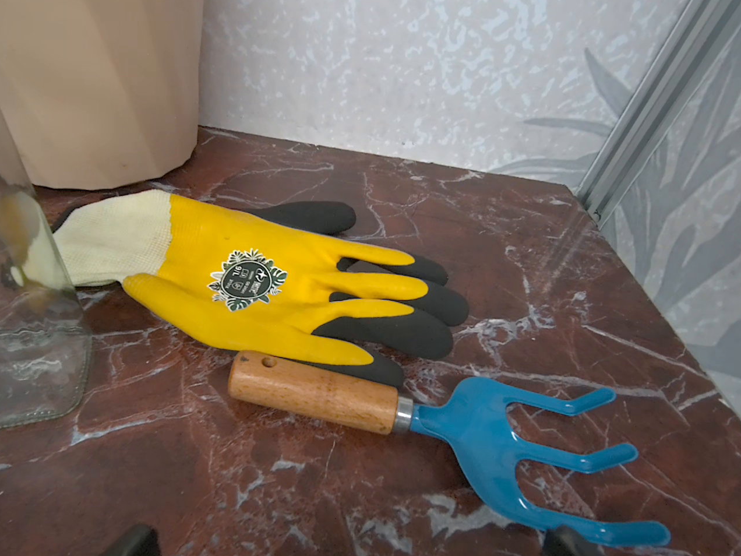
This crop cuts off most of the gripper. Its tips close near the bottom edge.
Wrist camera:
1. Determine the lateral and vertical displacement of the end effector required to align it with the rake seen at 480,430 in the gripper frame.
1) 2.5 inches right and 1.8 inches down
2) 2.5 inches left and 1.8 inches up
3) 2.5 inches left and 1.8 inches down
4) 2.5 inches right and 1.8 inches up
1
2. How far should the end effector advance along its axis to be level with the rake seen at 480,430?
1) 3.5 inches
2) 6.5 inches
1
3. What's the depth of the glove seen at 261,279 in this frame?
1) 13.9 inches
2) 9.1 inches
2
